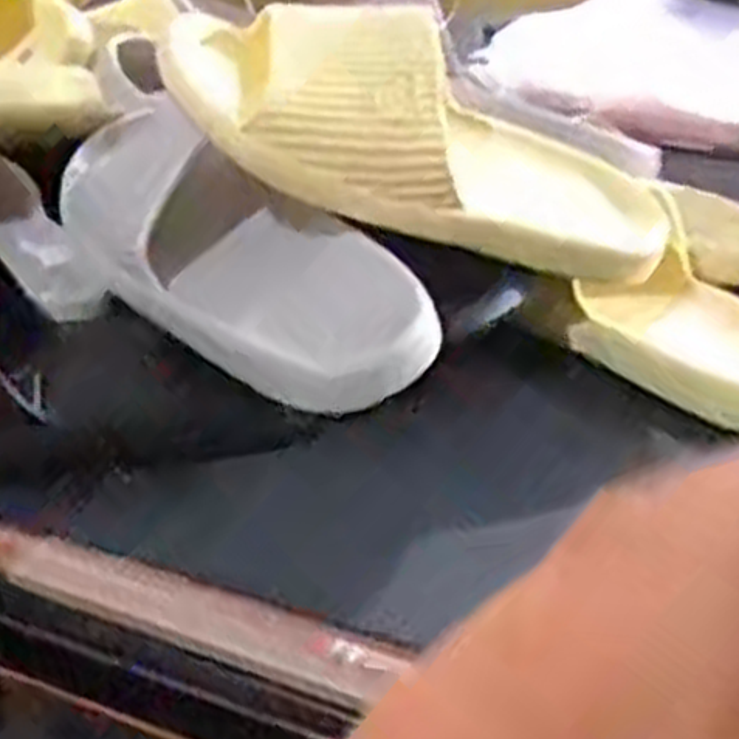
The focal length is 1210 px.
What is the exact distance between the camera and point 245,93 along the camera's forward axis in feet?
1.74

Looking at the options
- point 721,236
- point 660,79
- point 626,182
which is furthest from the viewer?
point 660,79

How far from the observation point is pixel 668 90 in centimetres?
135.9

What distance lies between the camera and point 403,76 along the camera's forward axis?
0.51 meters

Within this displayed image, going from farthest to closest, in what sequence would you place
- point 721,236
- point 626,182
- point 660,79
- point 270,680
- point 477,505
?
point 660,79
point 721,236
point 626,182
point 477,505
point 270,680

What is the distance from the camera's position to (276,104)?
0.51 metres

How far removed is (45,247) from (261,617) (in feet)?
0.97

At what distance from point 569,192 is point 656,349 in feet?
0.29

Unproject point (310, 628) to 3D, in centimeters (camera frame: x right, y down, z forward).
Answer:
(-2.1, 9.1, 42.2)

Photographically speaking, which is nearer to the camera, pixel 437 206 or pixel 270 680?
pixel 270 680

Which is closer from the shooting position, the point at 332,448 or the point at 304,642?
the point at 304,642

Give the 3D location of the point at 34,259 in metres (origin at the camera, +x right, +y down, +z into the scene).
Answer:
(-0.177, -0.058, 0.636)

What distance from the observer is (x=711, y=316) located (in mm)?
612

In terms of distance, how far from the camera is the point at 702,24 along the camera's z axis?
4.148 feet

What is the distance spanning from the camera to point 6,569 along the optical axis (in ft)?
1.47

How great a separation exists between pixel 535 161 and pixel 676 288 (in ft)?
0.35

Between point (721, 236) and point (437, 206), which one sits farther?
point (721, 236)

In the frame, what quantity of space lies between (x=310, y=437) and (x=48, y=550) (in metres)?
0.13

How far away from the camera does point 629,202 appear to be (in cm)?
60.5

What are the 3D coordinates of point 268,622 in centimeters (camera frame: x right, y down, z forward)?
(-3.6, 9.0, 42.5)

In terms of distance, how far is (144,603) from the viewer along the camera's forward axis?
434 mm

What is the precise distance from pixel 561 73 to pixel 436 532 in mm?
997

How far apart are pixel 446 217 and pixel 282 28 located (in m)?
0.12
